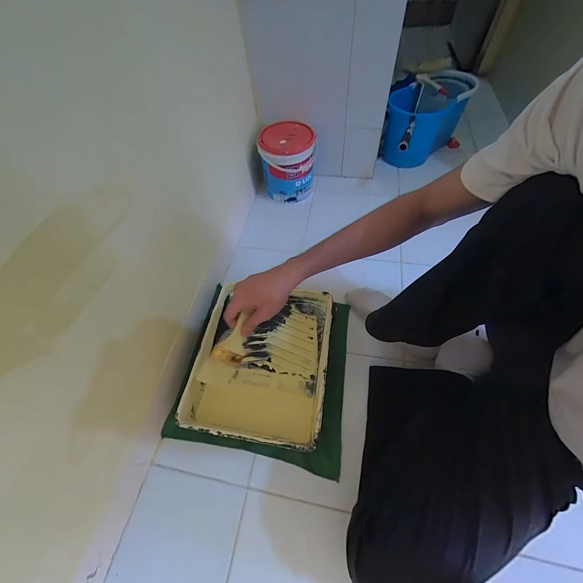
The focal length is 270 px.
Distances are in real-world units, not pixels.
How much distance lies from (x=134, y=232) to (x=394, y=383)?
0.601 metres

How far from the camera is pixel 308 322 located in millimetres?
644

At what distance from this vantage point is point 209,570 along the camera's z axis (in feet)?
1.536

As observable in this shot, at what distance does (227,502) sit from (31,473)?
33.5 cm

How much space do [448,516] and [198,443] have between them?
0.451m

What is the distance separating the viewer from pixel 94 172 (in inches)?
16.83

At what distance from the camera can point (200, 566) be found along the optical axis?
18.54 inches

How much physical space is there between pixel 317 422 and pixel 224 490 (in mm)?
225

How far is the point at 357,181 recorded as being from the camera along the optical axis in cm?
99.0

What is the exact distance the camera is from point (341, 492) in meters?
0.497

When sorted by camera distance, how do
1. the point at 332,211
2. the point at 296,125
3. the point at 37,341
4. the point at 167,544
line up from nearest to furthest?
the point at 37,341 → the point at 167,544 → the point at 296,125 → the point at 332,211

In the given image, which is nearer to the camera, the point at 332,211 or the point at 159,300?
the point at 159,300

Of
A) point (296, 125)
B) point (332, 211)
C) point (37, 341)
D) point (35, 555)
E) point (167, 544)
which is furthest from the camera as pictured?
point (332, 211)

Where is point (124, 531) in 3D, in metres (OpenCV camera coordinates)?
(-0.304, 0.438, 0.486)

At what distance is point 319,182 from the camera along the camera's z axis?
3.317ft

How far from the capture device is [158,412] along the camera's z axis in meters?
0.591

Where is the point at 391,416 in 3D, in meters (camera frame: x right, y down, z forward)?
(0.193, 0.242, 0.515)

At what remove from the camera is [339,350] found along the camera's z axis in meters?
0.640

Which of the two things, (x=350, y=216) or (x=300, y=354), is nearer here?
(x=300, y=354)

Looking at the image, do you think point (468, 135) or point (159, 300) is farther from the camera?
point (468, 135)

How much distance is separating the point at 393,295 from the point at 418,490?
497 mm

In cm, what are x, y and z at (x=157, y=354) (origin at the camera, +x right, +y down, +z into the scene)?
(-31.9, 15.1, 63.5)

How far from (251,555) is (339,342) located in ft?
1.411
